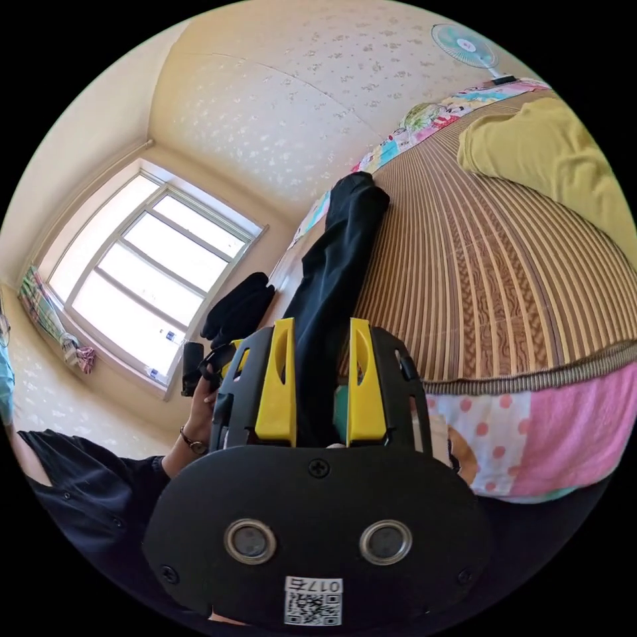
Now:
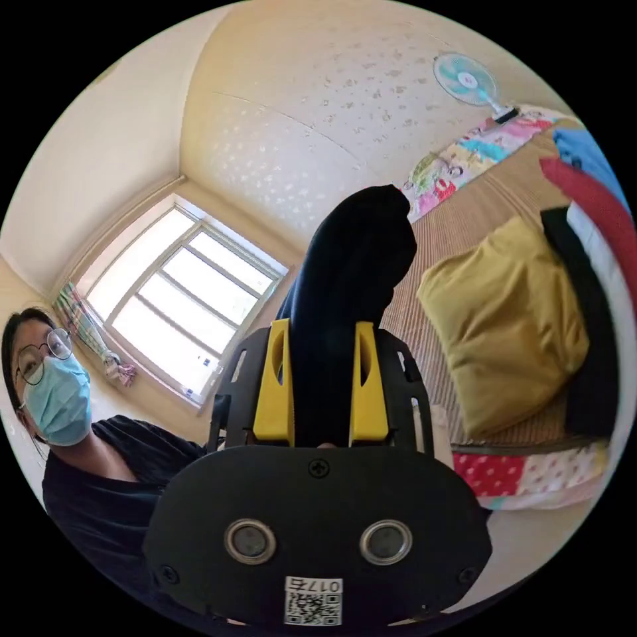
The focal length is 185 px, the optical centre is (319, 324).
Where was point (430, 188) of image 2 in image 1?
[428, 125]
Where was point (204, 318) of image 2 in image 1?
[168, 287]
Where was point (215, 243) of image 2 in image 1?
[182, 205]
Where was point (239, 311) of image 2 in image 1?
[207, 277]
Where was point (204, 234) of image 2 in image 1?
[169, 197]
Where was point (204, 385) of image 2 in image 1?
[171, 363]
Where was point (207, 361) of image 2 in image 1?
[170, 335]
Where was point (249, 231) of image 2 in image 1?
[218, 190]
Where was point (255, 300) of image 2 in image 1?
[225, 264]
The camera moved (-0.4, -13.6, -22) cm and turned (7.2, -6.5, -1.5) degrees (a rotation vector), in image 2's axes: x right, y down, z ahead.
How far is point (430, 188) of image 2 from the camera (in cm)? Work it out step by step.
Match in image 1: (428, 125)
Lens distortion: too large to triangulate
Estimated depth: about 73.3 cm
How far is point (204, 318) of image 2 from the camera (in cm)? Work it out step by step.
Match in image 1: (168, 287)
Lens distortion: too large to triangulate
Estimated depth: about 187.7 cm
